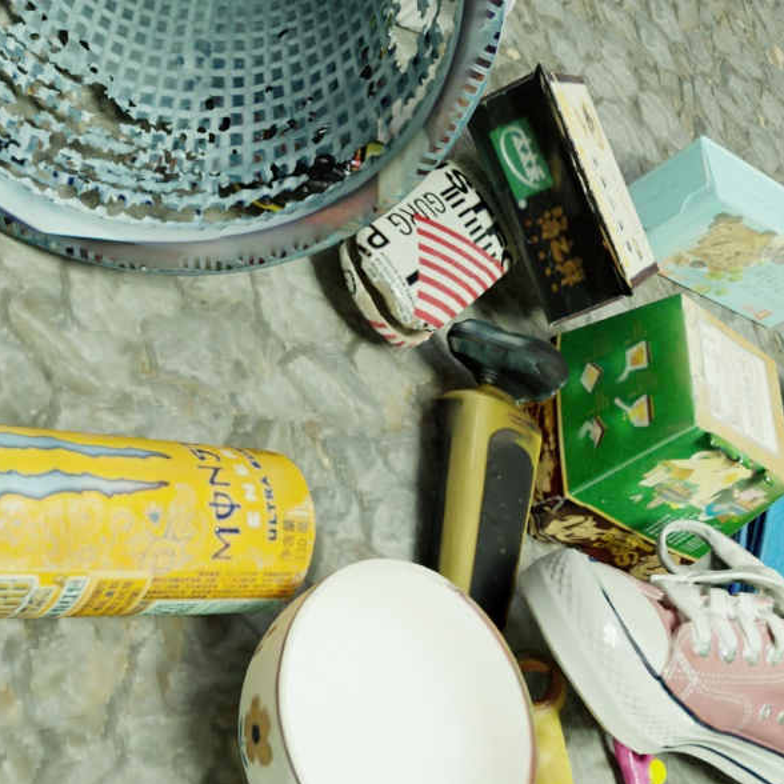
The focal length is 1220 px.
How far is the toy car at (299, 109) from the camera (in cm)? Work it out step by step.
Endpoints: (311, 0), (311, 209)
Actual size ≈ 9.5 cm
Size in the image = 209 - 0 = 209 px
Depth = focal length × actual size / size in the image = 1220 × 9.5 / 209 = 55.5 cm
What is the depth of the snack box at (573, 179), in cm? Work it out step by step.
Endpoints: (514, 81), (605, 306)
Actual size ≈ 12.0 cm
Size in the image = √((605 - 514)² + (306 - 81)²) = 243 px
Depth = focal length × actual size / size in the image = 1220 × 12.0 / 243 = 60.2 cm
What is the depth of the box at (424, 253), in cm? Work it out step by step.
Endpoints: (358, 312), (493, 205)
Actual size ≈ 8.3 cm
Size in the image = √((493 - 358)² + (312 - 205)²) = 172 px
Depth = focal length × actual size / size in the image = 1220 × 8.3 / 172 = 58.9 cm
